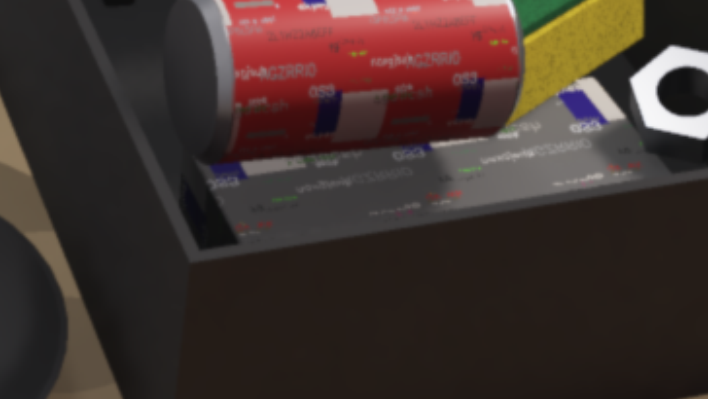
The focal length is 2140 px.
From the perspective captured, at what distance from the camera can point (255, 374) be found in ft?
2.50

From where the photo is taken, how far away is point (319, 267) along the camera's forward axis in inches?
28.99

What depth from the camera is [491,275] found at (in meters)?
0.77

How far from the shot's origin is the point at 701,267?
2.671 ft

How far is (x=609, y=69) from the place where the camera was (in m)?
1.02

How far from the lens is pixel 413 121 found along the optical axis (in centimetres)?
79.0
